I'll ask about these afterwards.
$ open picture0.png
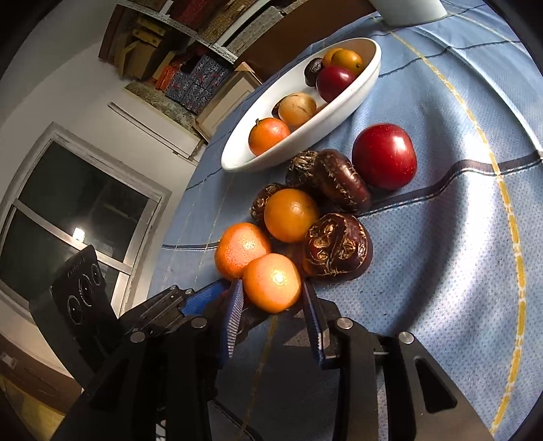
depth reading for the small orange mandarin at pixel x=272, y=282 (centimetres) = 11.2
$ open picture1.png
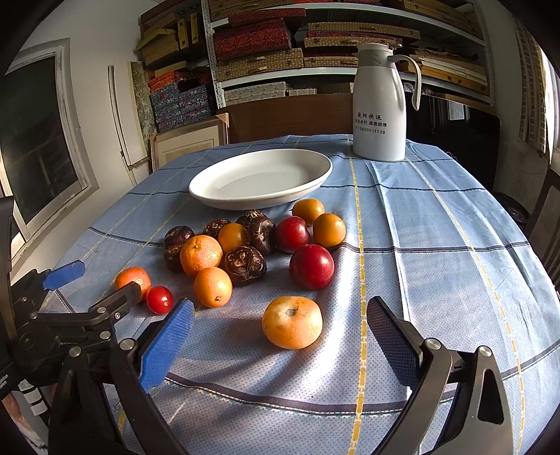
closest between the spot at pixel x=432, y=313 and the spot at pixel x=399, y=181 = spot at pixel x=432, y=313
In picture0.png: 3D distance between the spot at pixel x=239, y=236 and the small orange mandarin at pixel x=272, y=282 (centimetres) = 4.5
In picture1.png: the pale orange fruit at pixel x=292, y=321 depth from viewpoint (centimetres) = 13.6
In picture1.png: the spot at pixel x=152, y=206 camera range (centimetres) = 39.6
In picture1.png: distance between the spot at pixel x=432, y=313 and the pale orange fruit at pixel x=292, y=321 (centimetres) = 12.5
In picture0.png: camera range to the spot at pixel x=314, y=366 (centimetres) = 9.7
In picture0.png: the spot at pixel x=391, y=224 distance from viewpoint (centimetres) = 10.3
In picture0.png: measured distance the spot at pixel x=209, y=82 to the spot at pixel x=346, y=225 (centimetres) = 154.5
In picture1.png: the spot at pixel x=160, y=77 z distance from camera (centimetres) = 109.7
